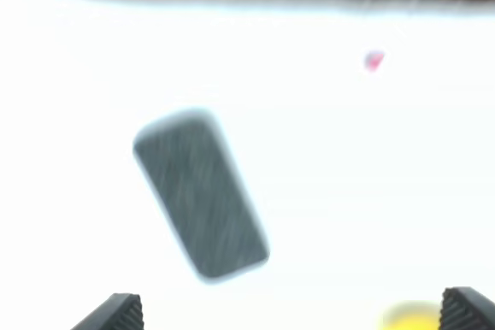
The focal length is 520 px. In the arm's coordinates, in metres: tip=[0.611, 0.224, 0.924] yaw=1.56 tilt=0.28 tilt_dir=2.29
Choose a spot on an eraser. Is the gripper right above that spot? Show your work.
Eraser: at (201, 194)
Spot straight below the gripper: (216, 162)
Error right in the picture ≈ -0.010 m
Error up in the picture ≈ -0.019 m
Picture right, in the arm's axes = (cos(yaw), sin(yaw)) = (cos(1.56), sin(1.56)) = (0.011, 1.000)
Picture up, in the arm's axes = (-sin(yaw), cos(yaw)) = (-1.000, 0.011)
Move = error right * picture right + error up * picture up = -0.010 * (0.011, 1.000) + (-0.019) * (-1.000, 0.011) = (0.019, -0.010) m
Target = tip + move = (0.611, 0.224) + (0.019, -0.010) = (0.630, 0.214) m
Distance to move = sqrt(0.019^2 + (-0.010)^2) = 0.021 m
Lined up (within 0.02 m)? 0.021 >= 0.02, so no
